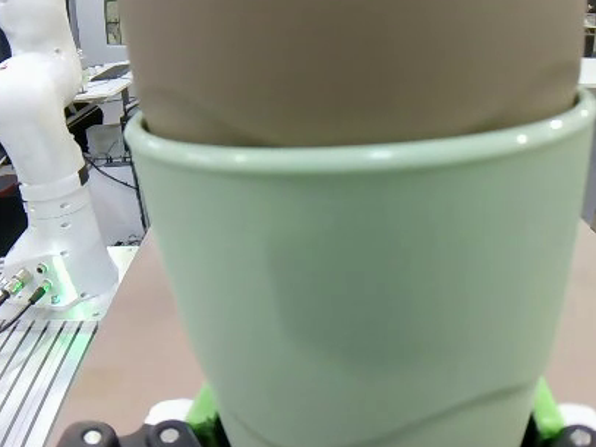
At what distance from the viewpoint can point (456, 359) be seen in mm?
70

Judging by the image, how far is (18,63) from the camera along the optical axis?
63.0 cm

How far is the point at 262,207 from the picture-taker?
0.200 ft

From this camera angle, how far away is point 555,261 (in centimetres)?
7.0

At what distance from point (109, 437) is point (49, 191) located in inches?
29.56

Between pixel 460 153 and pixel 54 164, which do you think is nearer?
pixel 460 153

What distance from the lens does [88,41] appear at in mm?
5038

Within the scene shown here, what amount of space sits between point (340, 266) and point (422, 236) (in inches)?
0.41

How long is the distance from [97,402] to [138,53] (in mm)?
435

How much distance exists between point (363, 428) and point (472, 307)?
0.087 ft

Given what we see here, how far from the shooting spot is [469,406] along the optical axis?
0.075 m

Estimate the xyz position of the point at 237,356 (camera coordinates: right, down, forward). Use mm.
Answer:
(-9, 20, 77)

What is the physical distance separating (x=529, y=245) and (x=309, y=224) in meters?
0.029

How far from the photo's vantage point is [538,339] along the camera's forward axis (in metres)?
0.076

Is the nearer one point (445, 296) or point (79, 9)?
point (445, 296)

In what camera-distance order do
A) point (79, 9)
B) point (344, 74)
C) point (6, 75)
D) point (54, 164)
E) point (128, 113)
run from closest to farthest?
1. point (344, 74)
2. point (6, 75)
3. point (54, 164)
4. point (128, 113)
5. point (79, 9)

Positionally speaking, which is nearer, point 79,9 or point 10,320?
point 10,320

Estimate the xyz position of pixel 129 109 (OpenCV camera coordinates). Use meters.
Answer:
(-0.823, -0.543, 2.416)

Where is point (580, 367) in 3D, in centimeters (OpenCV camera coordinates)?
(24.7, 13.1, 40.6)

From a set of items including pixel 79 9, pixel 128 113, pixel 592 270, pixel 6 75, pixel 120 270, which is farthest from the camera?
pixel 79 9

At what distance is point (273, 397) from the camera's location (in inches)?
3.06

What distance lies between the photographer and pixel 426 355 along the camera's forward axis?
0.069m
